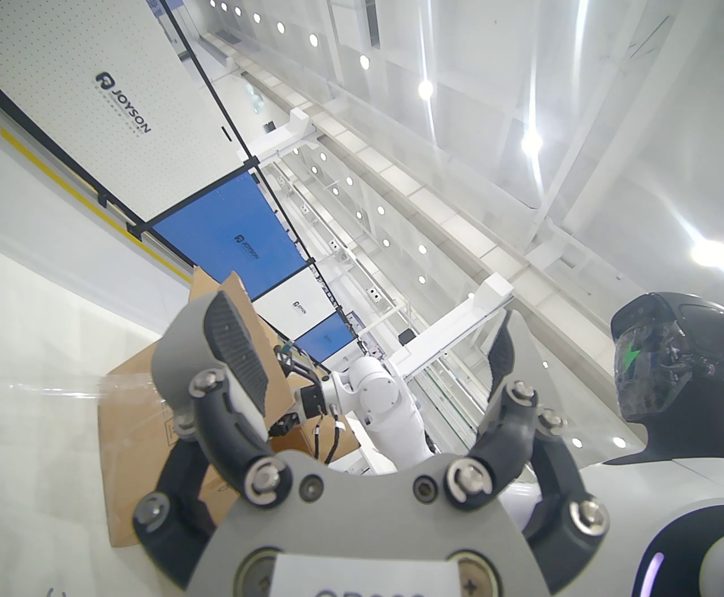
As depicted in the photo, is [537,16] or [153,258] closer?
[153,258]

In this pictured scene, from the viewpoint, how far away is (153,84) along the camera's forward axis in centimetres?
157.7

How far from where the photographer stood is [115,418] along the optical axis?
1.155ft

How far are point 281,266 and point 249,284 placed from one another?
42.7 cm

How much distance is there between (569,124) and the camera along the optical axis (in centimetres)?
389.9

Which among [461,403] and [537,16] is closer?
[537,16]

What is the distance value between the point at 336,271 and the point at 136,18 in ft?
21.991

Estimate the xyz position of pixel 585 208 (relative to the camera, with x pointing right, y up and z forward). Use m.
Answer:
(3.624, 1.501, 4.366)

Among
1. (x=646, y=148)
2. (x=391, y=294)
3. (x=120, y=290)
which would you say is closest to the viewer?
(x=120, y=290)

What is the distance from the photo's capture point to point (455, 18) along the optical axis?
4.042 metres

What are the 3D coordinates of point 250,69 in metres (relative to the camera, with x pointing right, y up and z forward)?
(-3.685, 7.047, 7.921)

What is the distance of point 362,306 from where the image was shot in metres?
7.829

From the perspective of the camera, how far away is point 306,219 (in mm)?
8086

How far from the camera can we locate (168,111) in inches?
67.58

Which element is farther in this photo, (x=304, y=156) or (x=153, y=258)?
(x=304, y=156)

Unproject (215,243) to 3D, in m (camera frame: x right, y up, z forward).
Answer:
(-1.485, 0.533, 2.568)

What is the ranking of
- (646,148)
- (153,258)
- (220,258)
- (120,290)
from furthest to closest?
(646,148), (220,258), (153,258), (120,290)

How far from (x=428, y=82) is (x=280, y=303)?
506.8 cm

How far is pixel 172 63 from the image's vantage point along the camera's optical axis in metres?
1.559

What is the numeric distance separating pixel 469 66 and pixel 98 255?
18.912ft

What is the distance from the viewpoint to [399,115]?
618.7 cm

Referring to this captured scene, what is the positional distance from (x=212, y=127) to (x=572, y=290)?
6.446m

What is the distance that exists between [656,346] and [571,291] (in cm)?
623.0
